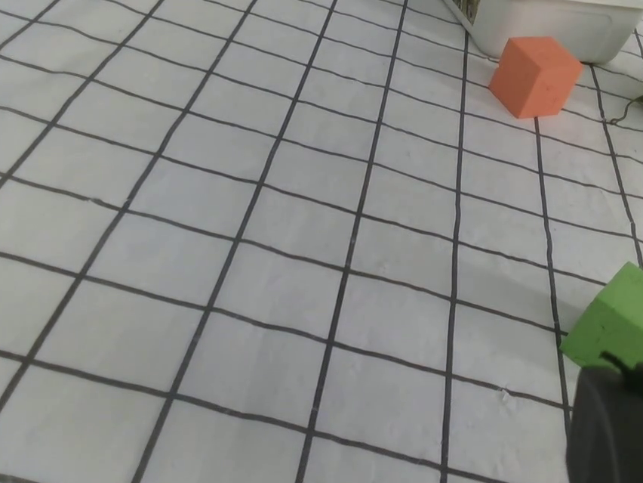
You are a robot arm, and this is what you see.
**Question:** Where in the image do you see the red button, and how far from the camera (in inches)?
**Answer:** I don't see any red button in this image.

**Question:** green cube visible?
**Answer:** Yes.

